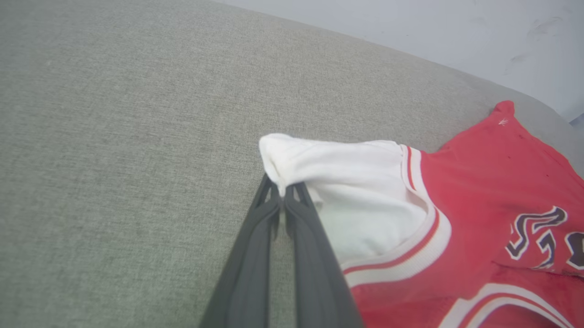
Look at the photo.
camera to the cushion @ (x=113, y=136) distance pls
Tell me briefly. The cushion @ (x=113, y=136) lies at roughly 6.1 inches from the camera.
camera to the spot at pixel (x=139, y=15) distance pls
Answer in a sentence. The spot at pixel (x=139, y=15) lies at roughly 10.1 inches from the camera.
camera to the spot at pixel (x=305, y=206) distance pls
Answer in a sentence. The spot at pixel (x=305, y=206) lies at roughly 3.1 inches from the camera.
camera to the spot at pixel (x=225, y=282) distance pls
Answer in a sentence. The spot at pixel (x=225, y=282) lies at roughly 2.2 inches from the camera.
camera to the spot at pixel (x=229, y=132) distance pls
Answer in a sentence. The spot at pixel (x=229, y=132) lies at roughly 7.1 inches from the camera.
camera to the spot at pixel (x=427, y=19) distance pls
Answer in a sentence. The spot at pixel (x=427, y=19) lies at roughly 21.7 inches from the camera.
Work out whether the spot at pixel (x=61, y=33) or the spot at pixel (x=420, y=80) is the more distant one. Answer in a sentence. Looking at the spot at pixel (x=61, y=33) and the spot at pixel (x=420, y=80), the one further back is the spot at pixel (x=420, y=80).
